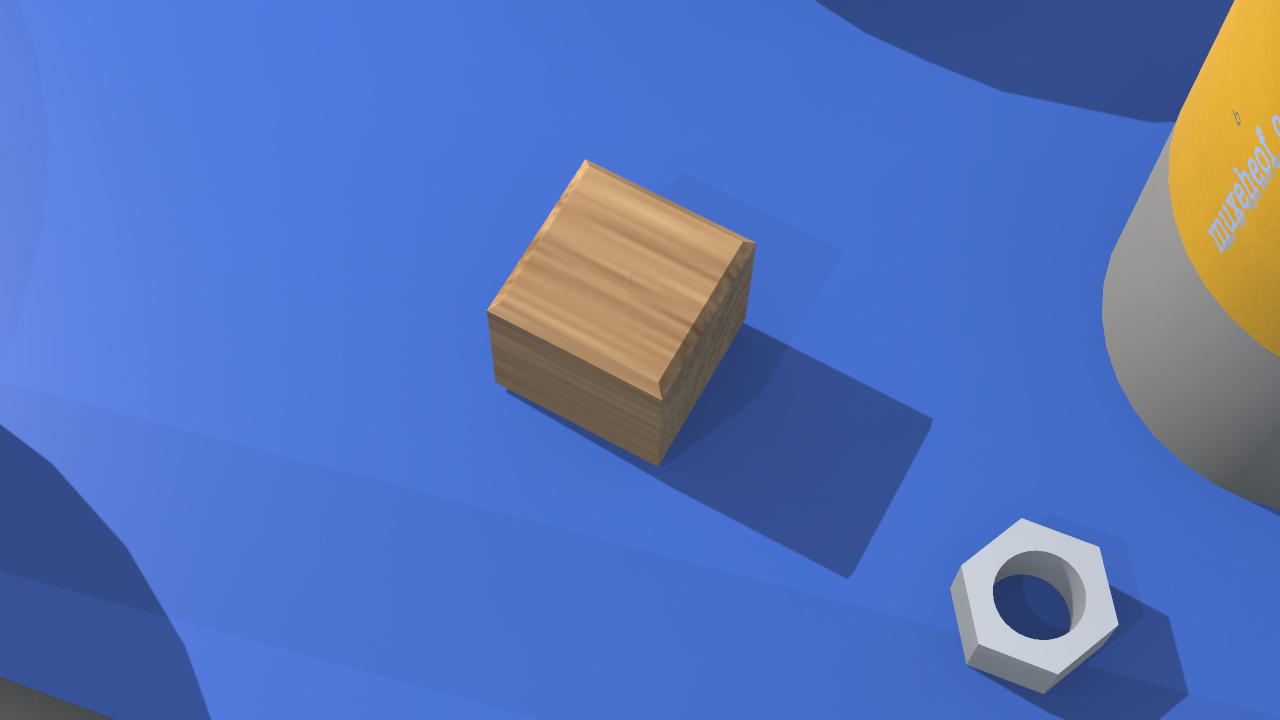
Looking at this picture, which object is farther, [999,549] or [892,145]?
[892,145]

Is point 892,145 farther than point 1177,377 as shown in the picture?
Yes

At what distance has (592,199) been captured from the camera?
0.282 m

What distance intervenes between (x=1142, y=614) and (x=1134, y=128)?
7.9cm

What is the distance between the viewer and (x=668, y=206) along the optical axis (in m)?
0.281

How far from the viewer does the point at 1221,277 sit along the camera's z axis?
25.8 centimetres

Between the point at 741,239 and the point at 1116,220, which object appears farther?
the point at 1116,220

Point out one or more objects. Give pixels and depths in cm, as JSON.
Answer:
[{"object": "nut", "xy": [1048, 564], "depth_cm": 28.3}]

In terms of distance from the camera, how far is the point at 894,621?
0.285 meters

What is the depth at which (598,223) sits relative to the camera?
0.919 feet

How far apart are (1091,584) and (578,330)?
0.254ft

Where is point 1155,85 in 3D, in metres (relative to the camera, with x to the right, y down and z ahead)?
(0.081, -0.043, 0.322)

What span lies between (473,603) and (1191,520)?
10.3 centimetres

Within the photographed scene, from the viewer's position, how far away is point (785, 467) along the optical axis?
29.5 cm

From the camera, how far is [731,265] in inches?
10.95

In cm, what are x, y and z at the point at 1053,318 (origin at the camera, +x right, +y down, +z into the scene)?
(6.1, -0.6, 30.5)

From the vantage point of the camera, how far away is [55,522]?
289 millimetres

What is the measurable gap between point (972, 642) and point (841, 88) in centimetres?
9.3
